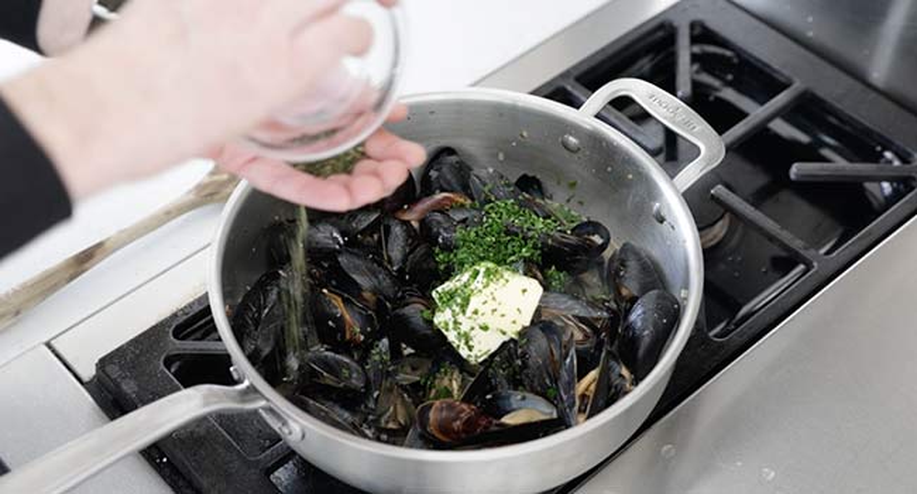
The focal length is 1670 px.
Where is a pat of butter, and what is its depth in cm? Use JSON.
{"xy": [484, 308], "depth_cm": 95.3}
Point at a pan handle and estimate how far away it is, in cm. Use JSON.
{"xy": [667, 119], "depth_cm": 102.0}
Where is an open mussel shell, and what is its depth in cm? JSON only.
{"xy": [648, 330], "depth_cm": 93.9}
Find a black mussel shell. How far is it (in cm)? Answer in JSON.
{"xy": [550, 366], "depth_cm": 93.9}
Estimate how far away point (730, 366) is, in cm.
100.1
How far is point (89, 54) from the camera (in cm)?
70.8
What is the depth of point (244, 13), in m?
0.708
